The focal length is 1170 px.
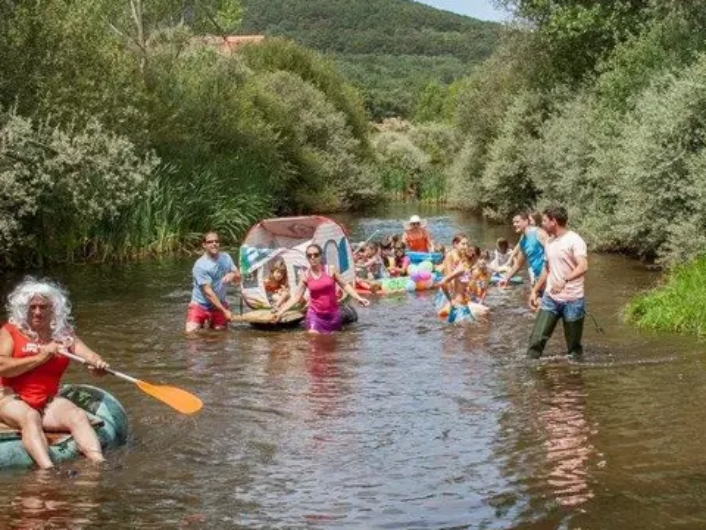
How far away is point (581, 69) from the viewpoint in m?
33.5

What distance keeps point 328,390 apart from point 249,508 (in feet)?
14.3

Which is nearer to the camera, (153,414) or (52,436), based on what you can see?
(52,436)

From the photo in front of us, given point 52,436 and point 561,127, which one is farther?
point 561,127

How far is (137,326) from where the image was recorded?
56.8 feet

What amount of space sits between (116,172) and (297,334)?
798cm

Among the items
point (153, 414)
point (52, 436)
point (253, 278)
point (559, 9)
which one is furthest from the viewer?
point (559, 9)

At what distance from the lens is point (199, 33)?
119 ft

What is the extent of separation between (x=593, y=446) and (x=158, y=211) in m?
21.4

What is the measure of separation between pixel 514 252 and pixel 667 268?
3897mm

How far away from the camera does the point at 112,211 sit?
22.3 meters

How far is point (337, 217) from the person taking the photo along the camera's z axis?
156 feet

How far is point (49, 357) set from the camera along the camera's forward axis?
367 inches

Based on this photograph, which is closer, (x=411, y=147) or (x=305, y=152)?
(x=305, y=152)

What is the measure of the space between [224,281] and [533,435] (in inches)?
313

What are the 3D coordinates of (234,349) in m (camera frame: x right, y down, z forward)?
(-1.53, 1.09, 15.24)

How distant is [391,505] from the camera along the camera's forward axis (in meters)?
8.08

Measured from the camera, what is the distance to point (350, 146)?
53101 mm

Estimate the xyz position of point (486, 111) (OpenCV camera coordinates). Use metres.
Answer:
(4.89, -5.65, 42.82)

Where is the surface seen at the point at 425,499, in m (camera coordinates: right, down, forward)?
(0.51, 1.63, 8.18)

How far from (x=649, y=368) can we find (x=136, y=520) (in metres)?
6.67

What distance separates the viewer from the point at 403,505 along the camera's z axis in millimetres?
8062

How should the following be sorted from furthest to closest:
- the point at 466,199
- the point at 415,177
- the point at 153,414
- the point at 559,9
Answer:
1. the point at 415,177
2. the point at 466,199
3. the point at 559,9
4. the point at 153,414
